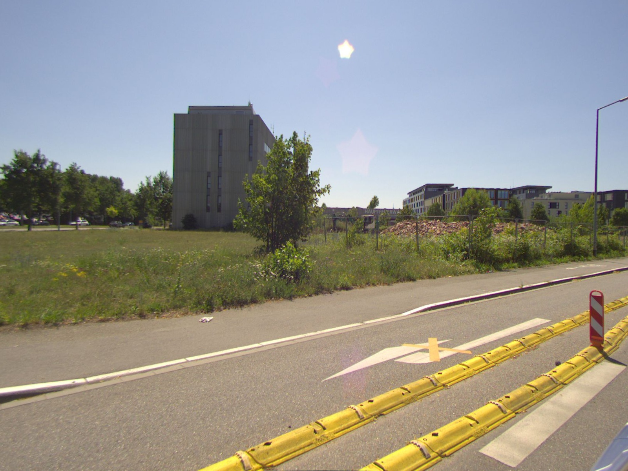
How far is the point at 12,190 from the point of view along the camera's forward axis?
51.5m

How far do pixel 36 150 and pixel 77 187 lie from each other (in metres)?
10.2

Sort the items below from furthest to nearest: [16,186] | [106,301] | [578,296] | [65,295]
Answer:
[16,186] → [578,296] → [65,295] → [106,301]

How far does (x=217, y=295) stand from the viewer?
728cm

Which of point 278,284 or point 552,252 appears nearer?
point 278,284

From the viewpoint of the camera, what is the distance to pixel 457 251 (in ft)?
46.1

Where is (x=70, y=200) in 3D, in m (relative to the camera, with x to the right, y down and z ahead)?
(-37.09, -5.19, 60.62)

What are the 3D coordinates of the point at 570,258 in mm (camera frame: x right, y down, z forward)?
(12571, 1106, 18694)

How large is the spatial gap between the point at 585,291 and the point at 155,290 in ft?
34.5

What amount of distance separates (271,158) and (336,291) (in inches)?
383

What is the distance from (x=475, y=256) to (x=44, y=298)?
1275 cm

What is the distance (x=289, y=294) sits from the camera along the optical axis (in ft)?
26.6

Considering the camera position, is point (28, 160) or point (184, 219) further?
point (184, 219)

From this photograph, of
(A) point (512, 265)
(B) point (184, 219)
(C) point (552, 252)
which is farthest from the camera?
(B) point (184, 219)

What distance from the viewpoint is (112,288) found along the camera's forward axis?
767cm

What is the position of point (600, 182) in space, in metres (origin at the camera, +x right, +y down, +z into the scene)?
(16.28, -2.89, 21.60)

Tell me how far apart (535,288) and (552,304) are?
2767 millimetres

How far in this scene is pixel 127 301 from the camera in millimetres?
6675

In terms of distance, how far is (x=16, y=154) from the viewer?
52538mm

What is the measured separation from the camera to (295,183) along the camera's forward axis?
16.9 m

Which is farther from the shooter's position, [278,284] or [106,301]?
[278,284]

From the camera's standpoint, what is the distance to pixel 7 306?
6222mm

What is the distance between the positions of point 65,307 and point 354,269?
6.71 m
